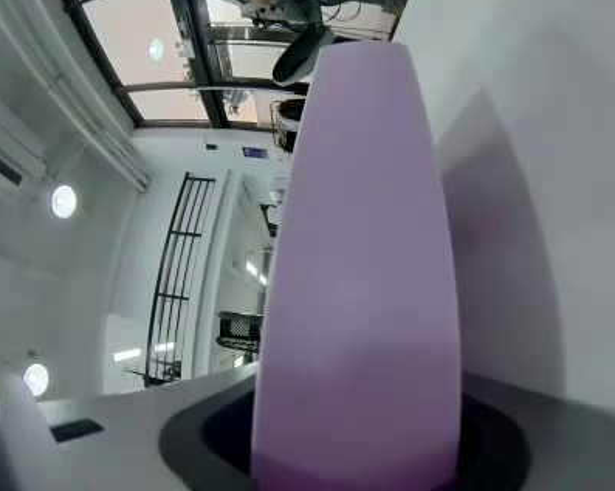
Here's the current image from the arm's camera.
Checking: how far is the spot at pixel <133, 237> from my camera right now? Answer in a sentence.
From where the picture was taken, the spot at pixel <133, 237> is about 4.66 m away.
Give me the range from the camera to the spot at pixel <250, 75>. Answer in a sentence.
Along the camera's viewing axis, the spot at pixel <250, 75> is 2.92 m out.
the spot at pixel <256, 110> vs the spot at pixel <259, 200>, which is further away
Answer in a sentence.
When the spot at pixel <256, 110> and the spot at pixel <259, 200> are compared by camera distance, the farther is the spot at pixel <259, 200>.
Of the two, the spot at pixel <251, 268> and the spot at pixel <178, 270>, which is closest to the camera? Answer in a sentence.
Comparing the spot at pixel <251, 268> with the spot at pixel <178, 270>, the nearer to the camera is the spot at pixel <178, 270>.
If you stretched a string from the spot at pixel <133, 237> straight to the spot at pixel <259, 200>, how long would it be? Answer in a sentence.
A string stretched from the spot at pixel <133, 237> to the spot at pixel <259, 200> would measure 3.01 m.
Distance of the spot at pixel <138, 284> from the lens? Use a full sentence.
The distance from the camera to the spot at pixel <138, 284> comes out to 4.41 m.
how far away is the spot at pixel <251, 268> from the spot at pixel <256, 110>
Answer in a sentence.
The segment joining the spot at pixel <256, 110> and the spot at pixel <251, 268> has a length of 3.93 m.
